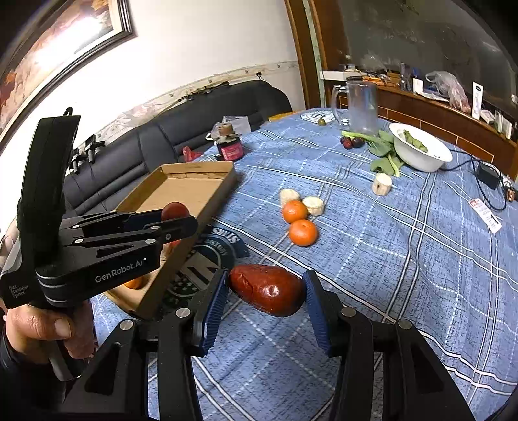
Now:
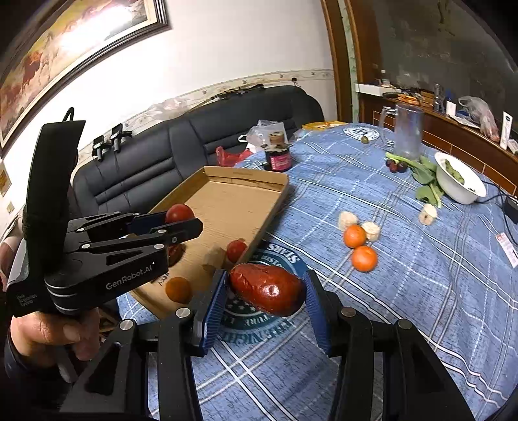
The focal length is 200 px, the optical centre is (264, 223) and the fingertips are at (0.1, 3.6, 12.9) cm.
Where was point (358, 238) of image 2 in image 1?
[296, 212]
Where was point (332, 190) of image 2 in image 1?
[278, 171]
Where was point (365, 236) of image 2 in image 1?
[306, 210]
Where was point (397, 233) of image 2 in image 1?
[344, 205]
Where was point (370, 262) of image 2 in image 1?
[309, 235]
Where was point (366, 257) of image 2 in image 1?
[304, 230]
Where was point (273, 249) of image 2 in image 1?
[216, 232]
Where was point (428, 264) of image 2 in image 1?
[379, 233]
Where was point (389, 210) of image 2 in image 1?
[335, 183]
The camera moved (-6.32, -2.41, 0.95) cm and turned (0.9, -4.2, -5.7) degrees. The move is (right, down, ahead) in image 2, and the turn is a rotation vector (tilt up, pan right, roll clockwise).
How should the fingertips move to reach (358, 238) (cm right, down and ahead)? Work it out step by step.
Match in image 1: (296, 212)
Lens distortion: too large to triangulate
Estimated depth: about 24.3 cm
Right of the camera: about 12.5 cm
Down from the camera: about 2.0 cm
From the fingertips = (right, down, depth) - fingertips = (12.5, 2.0, 24.3) - (0.1, 3.6, 12.9) = (12.4, -1.6, 11.4) cm
Between the fingers? no
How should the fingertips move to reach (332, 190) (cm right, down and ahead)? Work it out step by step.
Match in image 1: (278, 171)
Lens distortion: too large to triangulate
Estimated depth: about 33.9 cm
Right of the camera: about 12.2 cm
Down from the camera: about -5.8 cm
From the fingertips = (right, down, depth) - fingertips = (12.2, -5.8, 33.9) - (0.1, 3.6, 12.9) = (12.1, -9.4, 21.0) cm
Between the fingers? no
